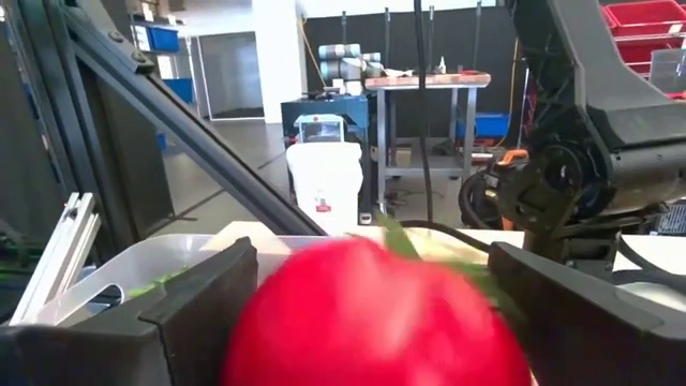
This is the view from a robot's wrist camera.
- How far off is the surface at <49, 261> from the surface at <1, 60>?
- 215.7 centimeters
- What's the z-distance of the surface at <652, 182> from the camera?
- 19.1 centimeters
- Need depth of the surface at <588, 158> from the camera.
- 19.4 centimeters
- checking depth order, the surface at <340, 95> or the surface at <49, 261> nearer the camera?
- The surface at <49, 261>
